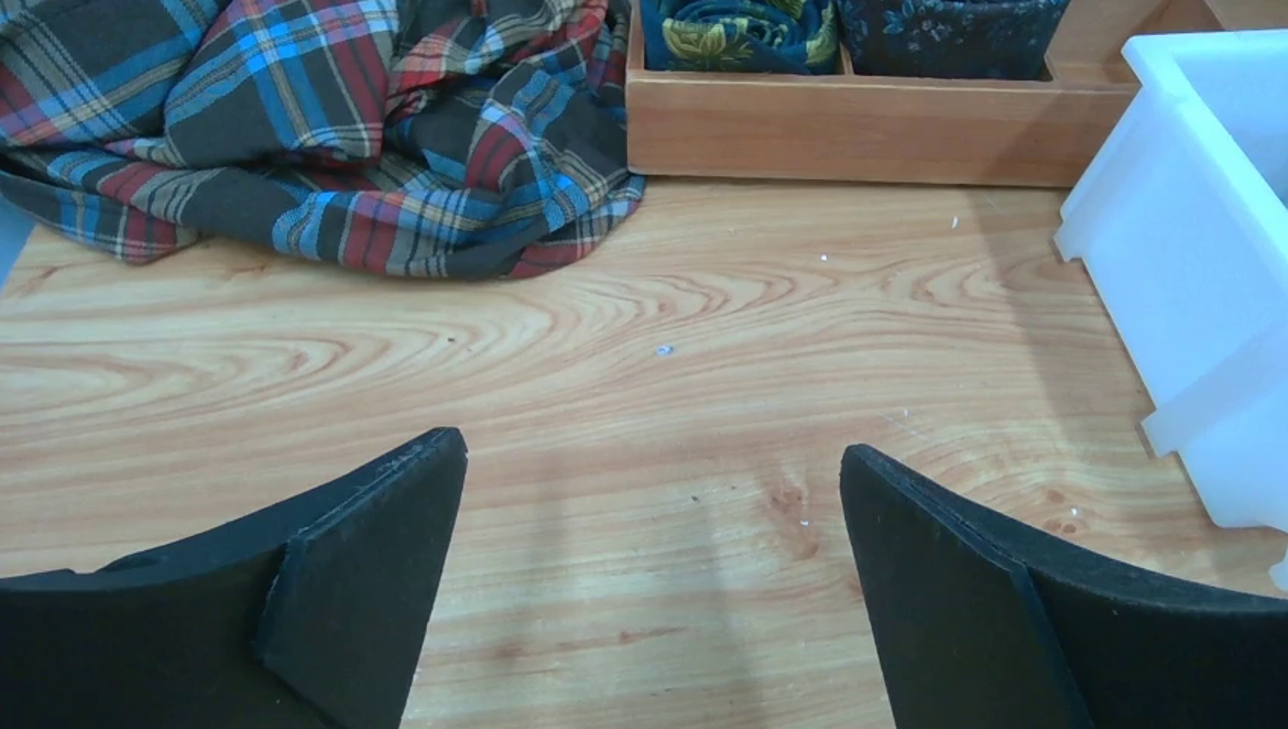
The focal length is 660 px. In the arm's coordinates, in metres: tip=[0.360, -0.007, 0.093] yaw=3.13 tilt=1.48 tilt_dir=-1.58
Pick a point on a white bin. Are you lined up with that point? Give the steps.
White bin: at (1173, 211)
Spot straight below the gripper: (666, 566)
Error right in the picture ≈ 0.175 m
Error up in the picture ≈ 0.105 m
Picture right, in the arm's axes = (cos(yaw), sin(yaw)) = (cos(3.13), sin(3.13)) = (-1.000, 0.012)
Picture up, in the arm's axes = (-sin(yaw), cos(yaw)) = (-0.012, -1.000)
Move = error right * picture right + error up * picture up = 0.175 * (-1.000, 0.012) + 0.105 * (-0.012, -1.000) = (-0.176, -0.103) m
Target = tip + move = (0.360, -0.007) + (-0.176, -0.103) = (0.184, -0.110) m
Length of the move = sqrt((-0.176)^2 + (-0.103)^2) = 0.204 m
Lined up (within 0.02 m)? 0.204 >= 0.02, so no
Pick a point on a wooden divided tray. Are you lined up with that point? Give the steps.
Wooden divided tray: at (722, 125)
Spot straight below the gripper: (666, 566)
Error right in the picture ≈ 0.024 m
Error up in the picture ≈ 0.172 m
Picture right, in the arm's axes = (cos(yaw), sin(yaw)) = (cos(3.13), sin(3.13)) = (-1.000, 0.012)
Picture up, in the arm's axes = (-sin(yaw), cos(yaw)) = (-0.012, -1.000)
Move = error right * picture right + error up * picture up = 0.024 * (-1.000, 0.012) + 0.172 * (-0.012, -1.000) = (-0.026, -0.172) m
Target = tip + move = (0.360, -0.007) + (-0.026, -0.172) = (0.334, -0.179) m
Length of the move = sqrt((-0.026)^2 + (-0.172)^2) = 0.174 m
Lined up (within 0.02 m)? 0.174 >= 0.02, so no
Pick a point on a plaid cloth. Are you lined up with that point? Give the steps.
Plaid cloth: at (381, 135)
Spot straight below the gripper: (666, 566)
Error right in the picture ≈ -0.123 m
Error up in the picture ≈ 0.174 m
Picture right, in the arm's axes = (cos(yaw), sin(yaw)) = (cos(3.13), sin(3.13)) = (-1.000, 0.012)
Picture up, in the arm's axes = (-sin(yaw), cos(yaw)) = (-0.012, -1.000)
Move = error right * picture right + error up * picture up = -0.123 * (-1.000, 0.012) + 0.174 * (-0.012, -1.000) = (0.121, -0.175) m
Target = tip + move = (0.360, -0.007) + (0.121, -0.175) = (0.481, -0.182) m
Length of the move = sqrt(0.121^2 + (-0.175)^2) = 0.213 m
Lined up (within 0.02 m)? 0.213 >= 0.02, so no
